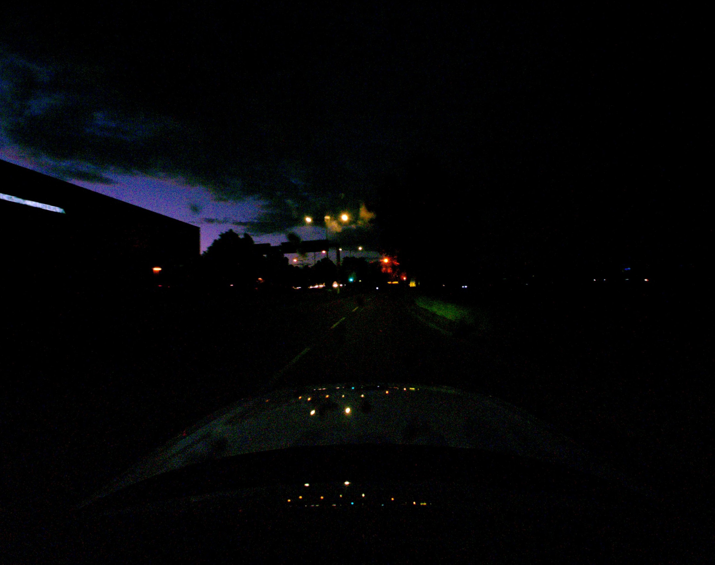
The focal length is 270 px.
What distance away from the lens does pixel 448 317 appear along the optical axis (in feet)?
30.9

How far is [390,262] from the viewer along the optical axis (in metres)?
33.2

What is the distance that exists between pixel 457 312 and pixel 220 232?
59.6m

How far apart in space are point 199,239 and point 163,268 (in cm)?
1204

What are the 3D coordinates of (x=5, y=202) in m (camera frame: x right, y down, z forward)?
(-38.79, -8.41, 29.11)

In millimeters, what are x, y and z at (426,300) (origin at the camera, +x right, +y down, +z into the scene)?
(3163, 942, 13228)

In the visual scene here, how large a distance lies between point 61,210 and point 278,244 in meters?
27.3

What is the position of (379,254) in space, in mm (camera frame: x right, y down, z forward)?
(2144, -3359, 34188)

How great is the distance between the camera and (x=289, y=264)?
72.8 meters

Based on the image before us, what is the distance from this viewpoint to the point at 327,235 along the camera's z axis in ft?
91.0

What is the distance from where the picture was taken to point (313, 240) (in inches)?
1502

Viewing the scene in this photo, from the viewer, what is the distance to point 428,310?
39.6ft

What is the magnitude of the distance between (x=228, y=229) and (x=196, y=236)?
30.8ft

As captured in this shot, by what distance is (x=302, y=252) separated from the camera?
38.2m

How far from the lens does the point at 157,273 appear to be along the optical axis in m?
42.8

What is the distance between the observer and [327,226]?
2782 cm
